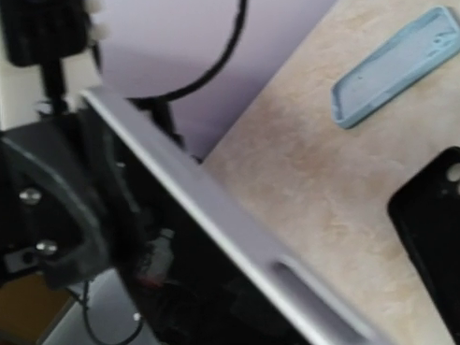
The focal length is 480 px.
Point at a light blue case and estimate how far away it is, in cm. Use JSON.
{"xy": [432, 37], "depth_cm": 43.4}
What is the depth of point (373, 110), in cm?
45.0
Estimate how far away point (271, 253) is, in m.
0.064
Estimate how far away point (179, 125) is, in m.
0.714
